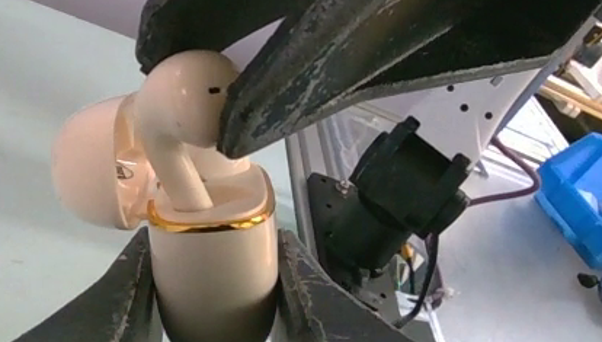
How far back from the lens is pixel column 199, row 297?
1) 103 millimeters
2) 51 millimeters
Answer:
1
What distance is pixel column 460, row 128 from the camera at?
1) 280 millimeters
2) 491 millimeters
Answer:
2
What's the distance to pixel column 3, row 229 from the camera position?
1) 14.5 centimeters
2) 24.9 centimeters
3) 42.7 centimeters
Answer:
3
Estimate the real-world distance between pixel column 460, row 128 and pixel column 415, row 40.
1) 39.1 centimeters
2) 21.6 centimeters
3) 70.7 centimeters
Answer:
1
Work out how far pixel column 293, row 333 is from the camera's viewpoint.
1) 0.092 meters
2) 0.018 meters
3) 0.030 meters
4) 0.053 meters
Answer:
1
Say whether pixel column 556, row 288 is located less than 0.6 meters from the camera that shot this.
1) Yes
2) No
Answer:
2
